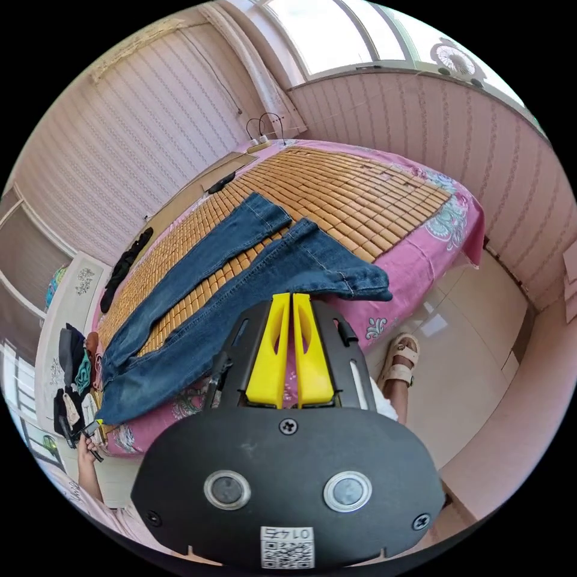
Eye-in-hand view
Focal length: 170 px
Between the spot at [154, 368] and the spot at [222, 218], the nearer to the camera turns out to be the spot at [154, 368].
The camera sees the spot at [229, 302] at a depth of 33.6 cm.
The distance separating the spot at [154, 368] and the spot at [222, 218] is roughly 54.0 cm.
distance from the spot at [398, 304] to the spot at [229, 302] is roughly 32.0 cm
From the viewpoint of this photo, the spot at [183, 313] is 40.1 cm away.
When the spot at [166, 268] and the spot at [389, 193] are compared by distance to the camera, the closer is the spot at [389, 193].
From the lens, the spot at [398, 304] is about 25.1 cm away.
